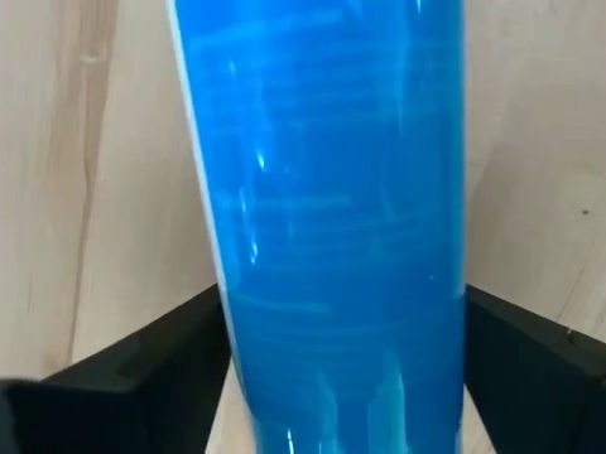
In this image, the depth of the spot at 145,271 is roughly 4.2 inches.
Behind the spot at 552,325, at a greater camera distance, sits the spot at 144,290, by 1.2 inches.
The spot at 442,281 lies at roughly 3.0 inches from the camera.
